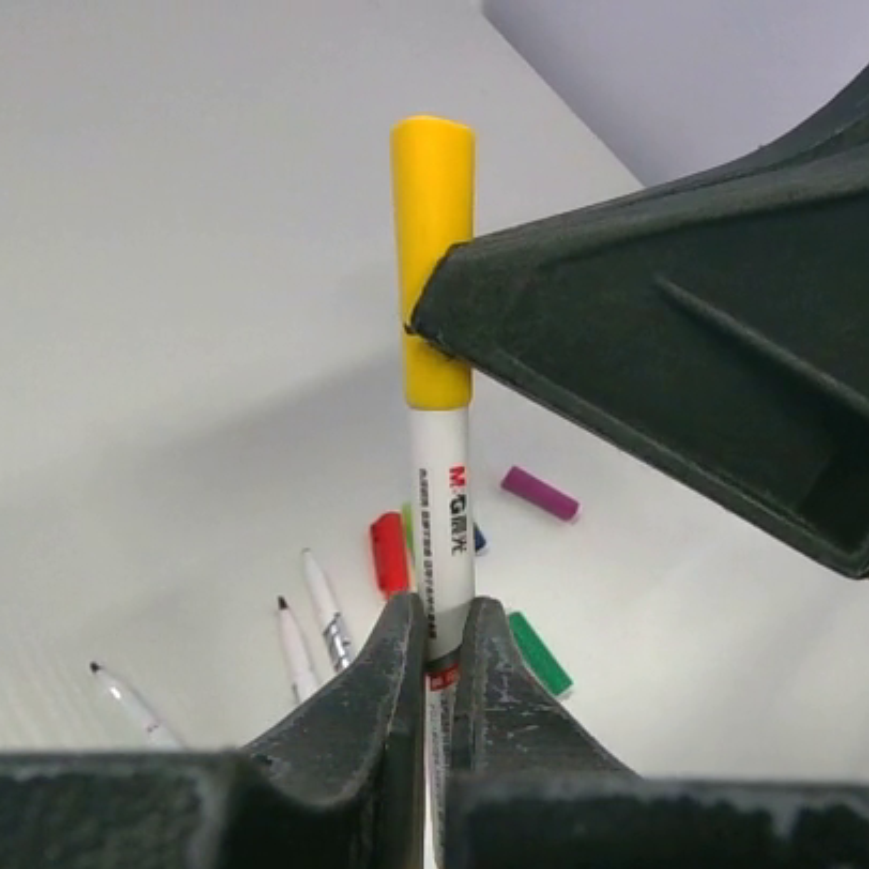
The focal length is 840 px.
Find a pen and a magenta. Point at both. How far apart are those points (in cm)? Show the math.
Pen: pixel (324, 600), depth ≈ 34.3 cm
Magenta: pixel (519, 482), depth ≈ 42.6 cm
Difference in the image plane ≈ 9.7 cm
Depth difference = 42.6 - 34.3 = 8.3 cm
Distance = √(difference in the image plane² + depth difference²) = √(9.7² + 8.3²) = 12.8 cm
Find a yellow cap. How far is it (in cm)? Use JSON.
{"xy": [433, 148], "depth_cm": 11.6}
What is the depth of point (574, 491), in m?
0.45
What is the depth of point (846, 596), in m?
0.51
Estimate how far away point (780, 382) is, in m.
0.13
